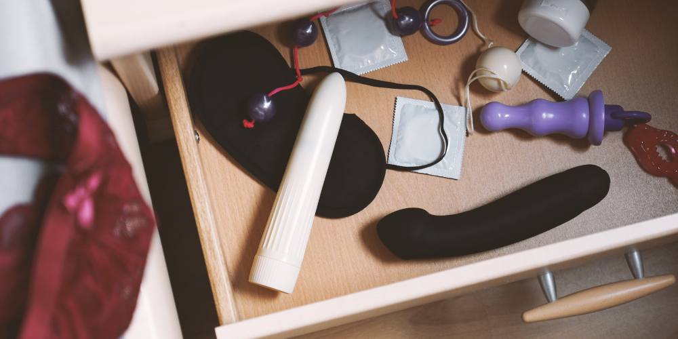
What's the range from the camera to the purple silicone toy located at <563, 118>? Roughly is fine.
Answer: 389mm.
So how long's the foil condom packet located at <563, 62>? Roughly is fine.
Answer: 69mm.
